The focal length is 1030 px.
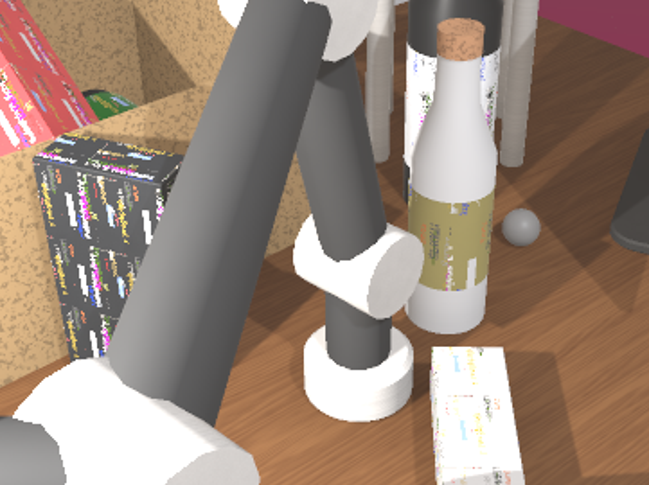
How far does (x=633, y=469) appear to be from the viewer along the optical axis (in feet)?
2.16

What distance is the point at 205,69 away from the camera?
3.091 feet

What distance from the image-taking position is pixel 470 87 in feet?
2.20

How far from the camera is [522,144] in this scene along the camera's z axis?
95.3 cm

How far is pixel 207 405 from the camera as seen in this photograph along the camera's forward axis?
0.34m

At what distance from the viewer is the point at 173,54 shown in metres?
0.98

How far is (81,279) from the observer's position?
67.6cm

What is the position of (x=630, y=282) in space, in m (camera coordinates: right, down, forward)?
(0.240, 0.031, 0.816)

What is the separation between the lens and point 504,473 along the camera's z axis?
0.61 metres

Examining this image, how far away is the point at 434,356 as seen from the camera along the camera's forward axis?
69.1 centimetres
